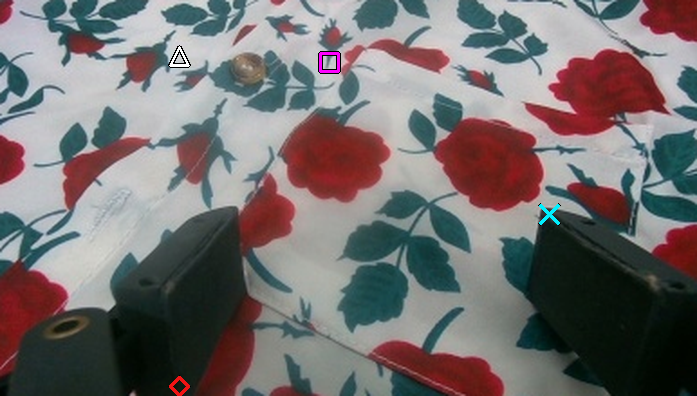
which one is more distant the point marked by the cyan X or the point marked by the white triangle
The point marked by the white triangle is deeper.
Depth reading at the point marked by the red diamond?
Roughly 61mm.
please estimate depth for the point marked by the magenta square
The depth is 150mm.
